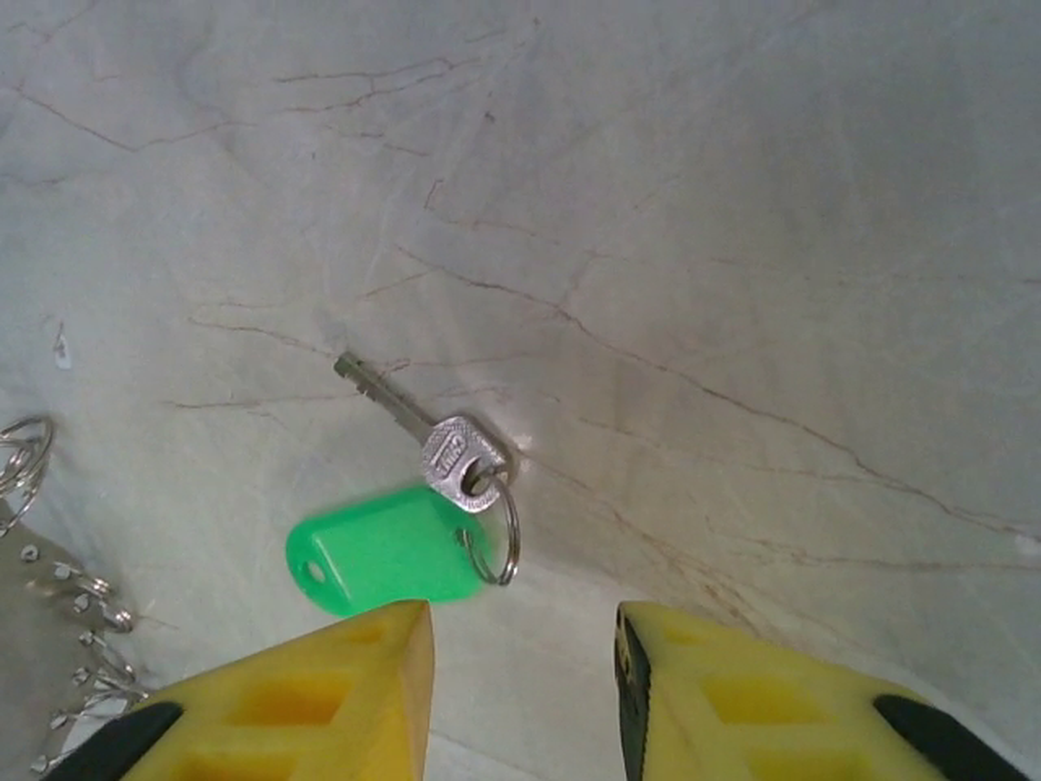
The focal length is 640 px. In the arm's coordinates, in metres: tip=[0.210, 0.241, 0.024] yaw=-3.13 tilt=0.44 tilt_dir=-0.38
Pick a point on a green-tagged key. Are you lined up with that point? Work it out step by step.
Green-tagged key: pixel (448, 446)
Where the gripper would land: (557, 580)
Offset right in the image ≈ -0.019 m
Offset up in the image ≈ 0.022 m
Image right, in the arm's axes = (cos(yaw), sin(yaw)) = (cos(-3.13), sin(-3.13)) = (-1.000, -0.012)
Image up, in the arm's axes = (-sin(yaw), cos(yaw)) = (0.012, -1.000)
Move = offset right × image right + offset up × image up = -0.019 × (-1.000, -0.012) + 0.022 × (0.012, -1.000) = (0.019, -0.022) m
Goal = tip + move = (0.210, 0.241) + (0.019, -0.022) = (0.229, 0.219) m
Length of the move = √(0.019² + (-0.022)²) = 0.029 m
Lined up (within 0.02 m)? 0.029 ≥ 0.02, so no
